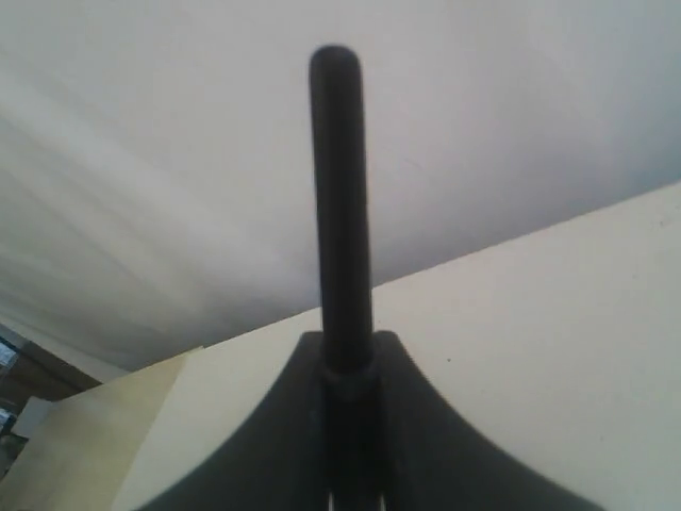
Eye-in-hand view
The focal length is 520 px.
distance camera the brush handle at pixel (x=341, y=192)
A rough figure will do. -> 9cm
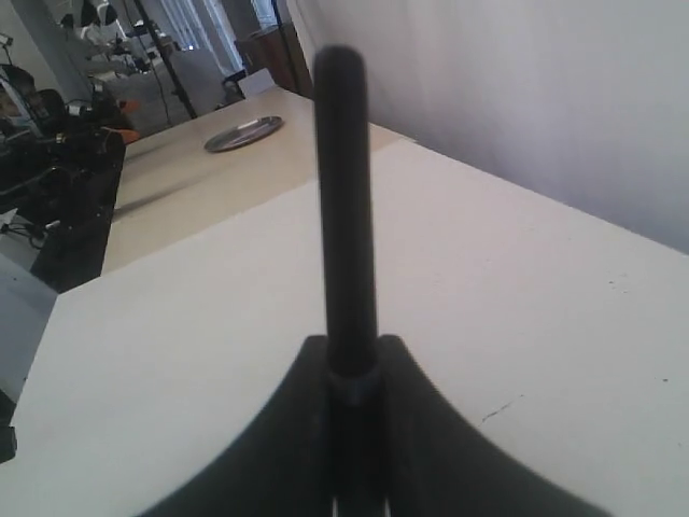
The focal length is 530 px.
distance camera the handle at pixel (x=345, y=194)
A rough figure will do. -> 9cm
